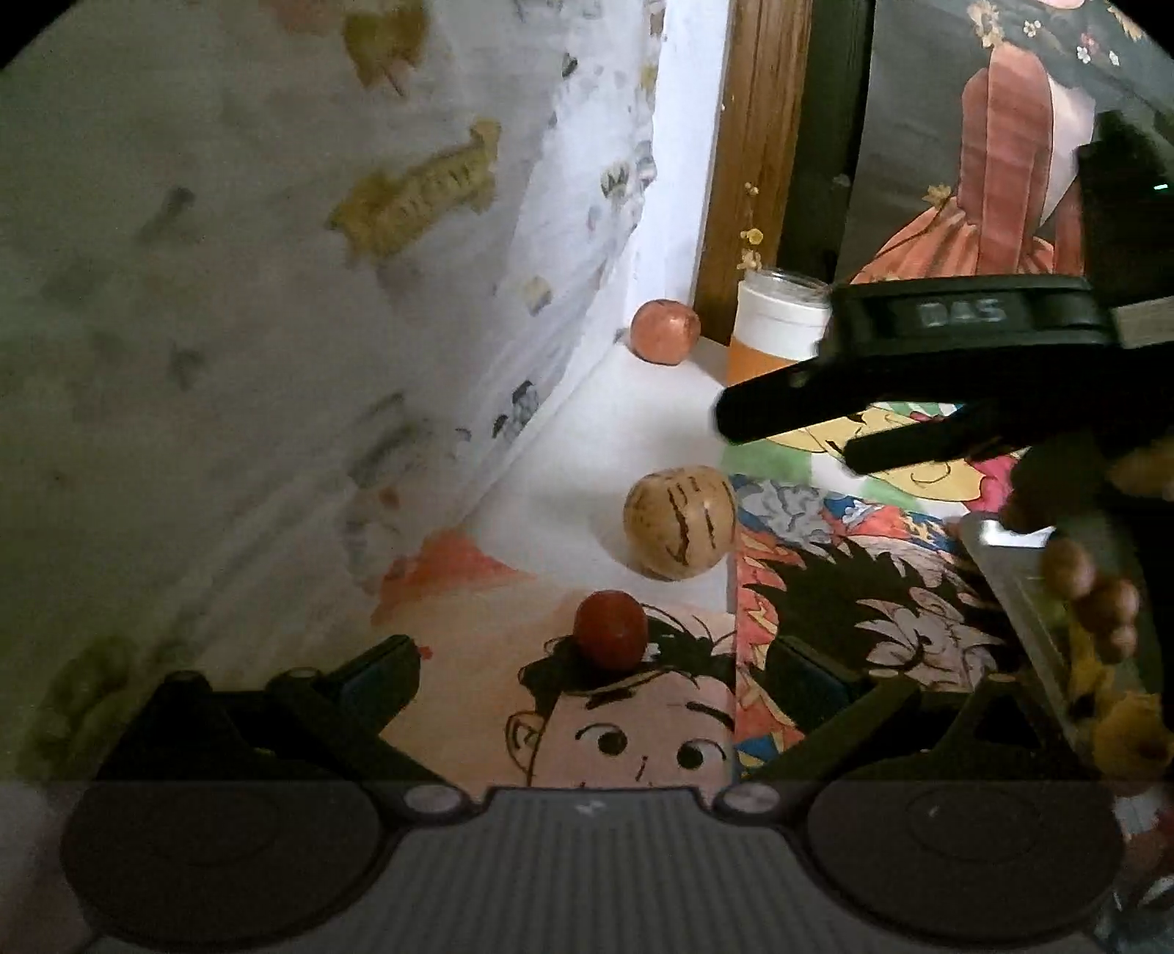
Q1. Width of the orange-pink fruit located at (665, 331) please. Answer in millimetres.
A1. 63 mm

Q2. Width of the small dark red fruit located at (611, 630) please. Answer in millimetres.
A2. 29 mm

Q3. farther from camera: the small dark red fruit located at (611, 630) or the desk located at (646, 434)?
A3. the desk

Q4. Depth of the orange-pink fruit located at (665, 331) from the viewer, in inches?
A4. 18.3 in

